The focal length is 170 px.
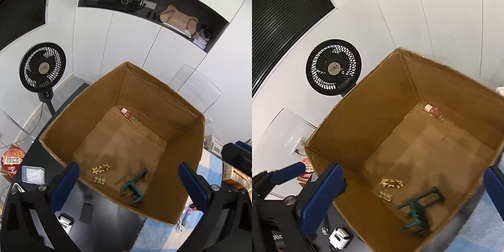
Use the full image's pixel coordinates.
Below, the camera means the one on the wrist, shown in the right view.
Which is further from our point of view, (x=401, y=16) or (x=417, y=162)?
(x=401, y=16)

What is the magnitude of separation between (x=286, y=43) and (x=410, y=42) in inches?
39.85

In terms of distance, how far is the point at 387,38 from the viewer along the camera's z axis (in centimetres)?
140.4

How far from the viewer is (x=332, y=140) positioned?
0.352m

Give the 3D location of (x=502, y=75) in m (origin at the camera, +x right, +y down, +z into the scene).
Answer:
(0.874, -0.361, 0.918)

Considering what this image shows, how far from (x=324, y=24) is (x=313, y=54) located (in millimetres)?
595

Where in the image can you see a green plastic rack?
(420, 208)

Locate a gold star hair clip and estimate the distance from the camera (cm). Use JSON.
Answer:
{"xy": [392, 183], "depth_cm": 40.8}

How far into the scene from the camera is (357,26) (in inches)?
45.02

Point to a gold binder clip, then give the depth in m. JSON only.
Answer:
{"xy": [386, 194], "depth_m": 0.394}

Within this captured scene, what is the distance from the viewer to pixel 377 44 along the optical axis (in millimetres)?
1365

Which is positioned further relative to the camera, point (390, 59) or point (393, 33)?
point (393, 33)

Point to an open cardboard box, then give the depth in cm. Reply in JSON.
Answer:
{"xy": [467, 97], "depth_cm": 27.9}

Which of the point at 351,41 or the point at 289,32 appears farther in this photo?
the point at 351,41

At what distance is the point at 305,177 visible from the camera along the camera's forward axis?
65.6 cm

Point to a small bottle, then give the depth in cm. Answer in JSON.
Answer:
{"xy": [434, 112], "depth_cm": 43.5}

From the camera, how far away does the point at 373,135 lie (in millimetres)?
433

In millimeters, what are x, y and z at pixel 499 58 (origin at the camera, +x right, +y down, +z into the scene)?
(780, -445, 828)

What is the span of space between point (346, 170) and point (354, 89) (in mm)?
207

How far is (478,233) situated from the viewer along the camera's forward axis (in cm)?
27.4

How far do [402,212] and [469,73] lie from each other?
1221 mm

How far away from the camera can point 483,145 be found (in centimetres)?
35.1
